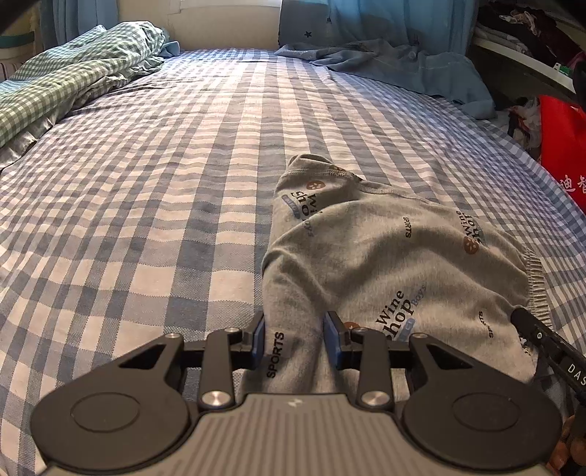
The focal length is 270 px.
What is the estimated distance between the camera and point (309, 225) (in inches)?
7.69

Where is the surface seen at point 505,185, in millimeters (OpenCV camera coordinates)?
(409, -135, 406)

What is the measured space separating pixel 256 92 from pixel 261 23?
32.55 inches

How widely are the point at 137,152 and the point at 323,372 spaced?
344 millimetres

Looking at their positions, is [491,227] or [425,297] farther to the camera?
[491,227]

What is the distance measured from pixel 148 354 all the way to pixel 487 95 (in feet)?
4.153

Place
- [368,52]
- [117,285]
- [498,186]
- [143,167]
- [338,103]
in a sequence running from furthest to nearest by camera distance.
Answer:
[368,52] → [338,103] → [498,186] → [143,167] → [117,285]

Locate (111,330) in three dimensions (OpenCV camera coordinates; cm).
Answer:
(-12.4, 5.1, 14.6)

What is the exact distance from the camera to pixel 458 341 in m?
0.155

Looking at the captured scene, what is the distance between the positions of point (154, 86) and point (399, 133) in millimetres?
586

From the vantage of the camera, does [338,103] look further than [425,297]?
Yes

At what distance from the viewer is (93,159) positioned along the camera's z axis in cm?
28.4

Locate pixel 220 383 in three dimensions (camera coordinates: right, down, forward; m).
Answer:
(-0.021, 0.035, 0.066)

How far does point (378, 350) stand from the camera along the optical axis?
8.6 cm

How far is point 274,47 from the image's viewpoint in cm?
99.4

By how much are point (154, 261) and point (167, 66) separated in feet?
2.854

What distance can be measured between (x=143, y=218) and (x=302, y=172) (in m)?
0.152

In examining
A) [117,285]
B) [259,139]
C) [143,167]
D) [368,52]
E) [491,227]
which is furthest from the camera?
[368,52]

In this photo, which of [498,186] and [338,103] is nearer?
[498,186]

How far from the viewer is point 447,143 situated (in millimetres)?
464

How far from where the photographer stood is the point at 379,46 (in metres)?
0.952

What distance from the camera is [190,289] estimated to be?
0.182m

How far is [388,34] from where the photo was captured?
0.960 metres
